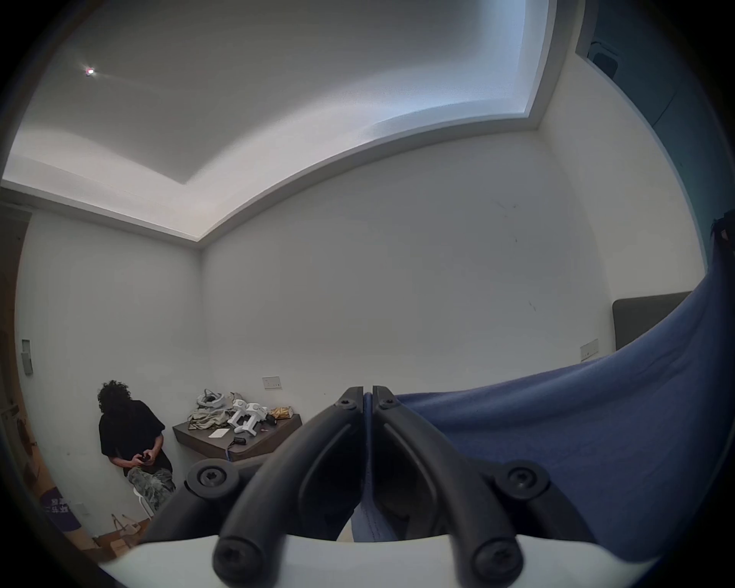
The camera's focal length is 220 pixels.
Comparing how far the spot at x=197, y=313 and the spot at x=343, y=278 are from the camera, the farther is the spot at x=197, y=313.
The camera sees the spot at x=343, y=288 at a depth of 1.34 metres.
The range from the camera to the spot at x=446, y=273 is 1.18 metres.
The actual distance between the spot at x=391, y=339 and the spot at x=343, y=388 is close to 0.45 metres.
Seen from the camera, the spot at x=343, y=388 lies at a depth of 1.29 metres.
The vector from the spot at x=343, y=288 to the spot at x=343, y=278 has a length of 0.07 metres.
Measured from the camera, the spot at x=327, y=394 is 1.32 metres away.
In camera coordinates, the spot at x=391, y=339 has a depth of 1.24 metres.
